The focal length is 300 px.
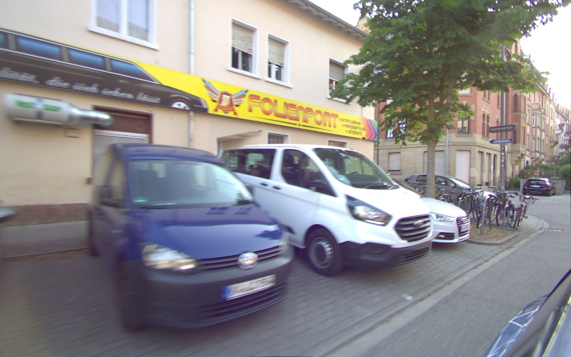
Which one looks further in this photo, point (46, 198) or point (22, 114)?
point (46, 198)

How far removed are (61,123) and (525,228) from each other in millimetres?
12417

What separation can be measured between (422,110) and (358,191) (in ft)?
23.1

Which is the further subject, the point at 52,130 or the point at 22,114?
the point at 52,130

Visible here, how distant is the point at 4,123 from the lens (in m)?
6.22

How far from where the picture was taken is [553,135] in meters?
53.5

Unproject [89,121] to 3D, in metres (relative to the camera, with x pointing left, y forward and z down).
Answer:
(4.58, 7.03, -1.22)

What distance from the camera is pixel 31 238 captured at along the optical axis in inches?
212

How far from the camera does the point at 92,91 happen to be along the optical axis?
7.07 metres

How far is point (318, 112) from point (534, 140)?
4752 centimetres

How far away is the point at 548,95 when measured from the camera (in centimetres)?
4967

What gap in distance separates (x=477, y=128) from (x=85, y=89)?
30.8 m

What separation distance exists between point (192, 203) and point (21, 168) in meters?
5.58

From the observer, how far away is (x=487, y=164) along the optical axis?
29287 millimetres

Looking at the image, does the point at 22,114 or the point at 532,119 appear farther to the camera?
the point at 532,119

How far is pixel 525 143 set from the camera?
3471 cm

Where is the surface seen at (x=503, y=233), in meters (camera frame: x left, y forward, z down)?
(-5.69, 7.57, 1.43)

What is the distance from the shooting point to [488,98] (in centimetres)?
2897

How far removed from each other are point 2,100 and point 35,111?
0.76 metres

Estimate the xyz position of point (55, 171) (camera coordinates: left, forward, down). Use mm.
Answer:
(5195, 6772, -82)

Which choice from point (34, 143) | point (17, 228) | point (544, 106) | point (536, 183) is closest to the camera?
point (17, 228)

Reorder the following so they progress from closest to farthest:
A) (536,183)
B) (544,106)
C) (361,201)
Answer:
1. (361,201)
2. (536,183)
3. (544,106)

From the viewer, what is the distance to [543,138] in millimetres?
46451
